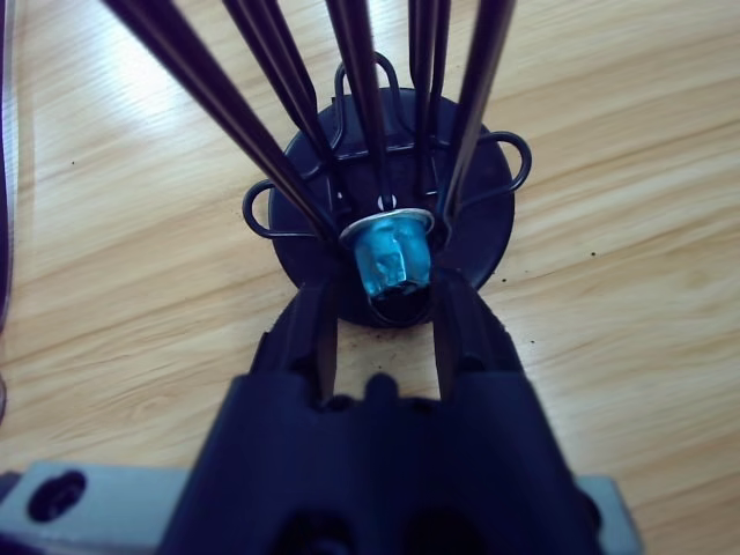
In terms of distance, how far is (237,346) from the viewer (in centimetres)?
16.2

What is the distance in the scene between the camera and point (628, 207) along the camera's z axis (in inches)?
5.97

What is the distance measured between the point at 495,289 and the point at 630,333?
0.194 ft

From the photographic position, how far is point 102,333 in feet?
0.554

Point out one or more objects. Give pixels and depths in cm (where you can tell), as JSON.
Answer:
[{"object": "black wire pod rack", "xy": [369, 116]}, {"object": "blue coffee capsule", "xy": [390, 263], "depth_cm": 11.9}]

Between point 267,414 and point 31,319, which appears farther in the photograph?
point 31,319

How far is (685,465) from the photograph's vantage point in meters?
0.138

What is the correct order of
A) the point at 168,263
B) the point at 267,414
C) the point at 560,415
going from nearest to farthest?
1. the point at 267,414
2. the point at 560,415
3. the point at 168,263

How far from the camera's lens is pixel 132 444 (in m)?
0.161

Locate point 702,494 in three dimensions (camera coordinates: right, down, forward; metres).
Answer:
(0.134, 0.083, 0.136)

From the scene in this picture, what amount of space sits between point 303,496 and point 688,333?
0.568 feet

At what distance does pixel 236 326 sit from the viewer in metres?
0.163

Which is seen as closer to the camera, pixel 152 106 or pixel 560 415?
pixel 560 415

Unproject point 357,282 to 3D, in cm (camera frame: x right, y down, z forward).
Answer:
(-1.0, -0.5, 15.1)

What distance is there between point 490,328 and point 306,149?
0.124 meters

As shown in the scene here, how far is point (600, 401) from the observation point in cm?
14.4

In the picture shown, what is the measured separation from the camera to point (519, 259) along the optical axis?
0.504 ft
